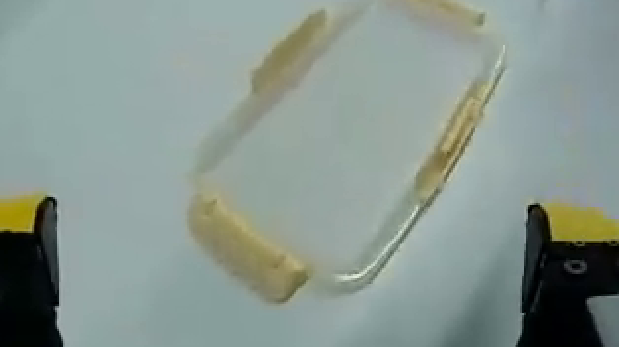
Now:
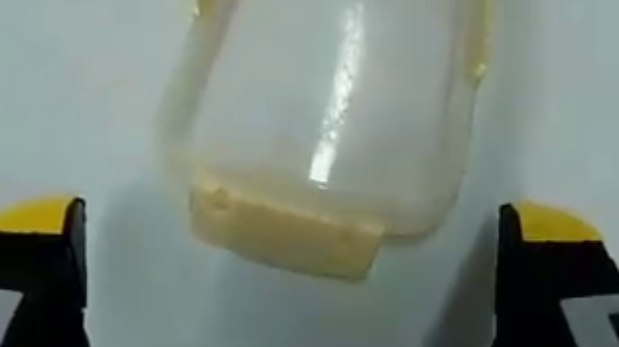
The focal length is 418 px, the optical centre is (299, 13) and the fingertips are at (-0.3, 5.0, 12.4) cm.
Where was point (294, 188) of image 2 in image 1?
[264, 223]
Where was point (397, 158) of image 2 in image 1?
[344, 230]
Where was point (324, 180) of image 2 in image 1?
[286, 225]
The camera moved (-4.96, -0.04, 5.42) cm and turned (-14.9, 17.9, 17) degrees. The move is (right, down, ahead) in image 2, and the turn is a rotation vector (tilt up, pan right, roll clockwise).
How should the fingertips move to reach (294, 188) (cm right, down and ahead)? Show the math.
Same point in image 1: (264, 223)
Lens distortion: significant, but it mostly cancels in the depth
Corrected for the turn = (264, 223) rotated by (14.9, -17.9, -17) degrees = (183, 128)
Disparity in x = 183 - 294 = -111 px
Pixels from centre = 183 - 299 = -116 px
Depth = (focal length * move right - pixels from centre * move ahead) / disparity = (418 * (-4.96) - (-116) * 5.42) / (-111) = (-2073.28 - (-628.72)) / (-111) = -1444.56 / (-111) = 13.0 cm
Right of the camera ≈ -0.2 cm
Down from the camera ≈ 5.8 cm
Offset = (right, down, depth) - fingertips = (-0.2, 5.8, 13.0) - (-0.3, 5.0, 12.4) = (0.1, 0.8, 0.6) cm
Between the fingers? maybe
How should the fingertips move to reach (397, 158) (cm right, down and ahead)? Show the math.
Same point in image 1: (344, 230)
Lens distortion: significant, but it mostly cancels in the depth
Corrected for the turn = (344, 230) rotated by (14.9, -17.9, -17) degrees = (256, 105)
Disparity in x = 256 - 397 = -141 px
Pixels from centre = 256 - 299 = -43 px
Depth = (focal length * move right - pixels from centre * move ahead) / disparity = (418 * (-4.96) - (-43) * 5.42) / (-141) = (-2073.28 - (-233.06)) / (-141) = -1840.22 / (-141) = 13.1 cm
Right of the camera ≈ 3.2 cm
Down from the camera ≈ 4.8 cm
Offset = (right, down, depth) - fingertips = (3.2, 4.8, 13.1) - (-0.3, 5.0, 12.4) = (3.5, -0.2, 0.7) cm
Between the fingers? maybe
